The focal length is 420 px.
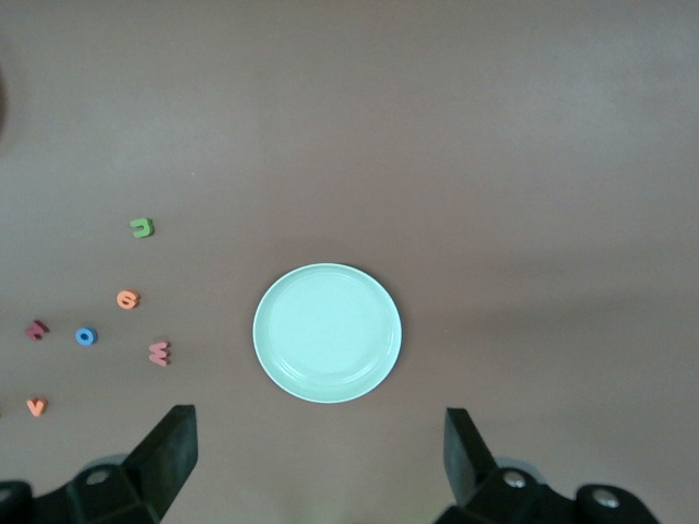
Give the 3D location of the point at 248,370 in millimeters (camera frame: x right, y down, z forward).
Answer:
(-148, 153, 604)

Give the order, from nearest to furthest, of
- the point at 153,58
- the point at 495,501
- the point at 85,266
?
1. the point at 495,501
2. the point at 153,58
3. the point at 85,266

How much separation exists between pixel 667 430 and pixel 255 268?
637 millimetres

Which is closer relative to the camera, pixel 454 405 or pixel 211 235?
pixel 211 235

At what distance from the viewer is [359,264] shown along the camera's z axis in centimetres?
57.0

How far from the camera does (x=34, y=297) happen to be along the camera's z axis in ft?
1.925

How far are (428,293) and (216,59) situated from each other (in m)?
0.405

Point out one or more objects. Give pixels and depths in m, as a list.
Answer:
- green plate [327, 333]: 0.585 m

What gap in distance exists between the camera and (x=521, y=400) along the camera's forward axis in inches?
23.81

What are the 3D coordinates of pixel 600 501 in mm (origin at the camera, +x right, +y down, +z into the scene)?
(56, 53, 94)

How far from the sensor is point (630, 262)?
0.564 metres

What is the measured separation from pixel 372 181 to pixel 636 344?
0.432m

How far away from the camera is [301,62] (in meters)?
0.522

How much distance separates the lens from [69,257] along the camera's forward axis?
57.5cm

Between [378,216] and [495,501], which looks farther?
[378,216]

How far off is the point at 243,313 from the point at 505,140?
41.7 cm

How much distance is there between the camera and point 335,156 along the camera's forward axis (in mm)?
544

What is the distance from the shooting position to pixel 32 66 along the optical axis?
20.76 inches
